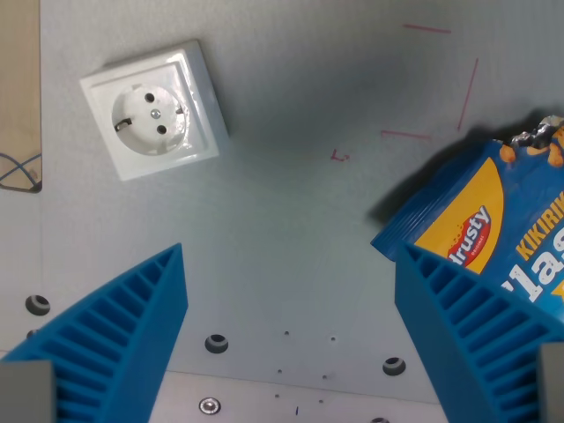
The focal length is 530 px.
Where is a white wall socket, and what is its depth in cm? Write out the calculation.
Location: (153, 105)
Edges: (99, 129), (214, 95)
Apparent size = √((214 − 99)² + (129 − 95)²) = 120 px
Actual size ≈ 7.0 cm
Depth = focal length × actual size / apparent size = 530 × 7.0 / 120 = 30.9 cm
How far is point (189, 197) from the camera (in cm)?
36.7
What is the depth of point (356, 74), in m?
0.334
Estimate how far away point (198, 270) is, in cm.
38.9
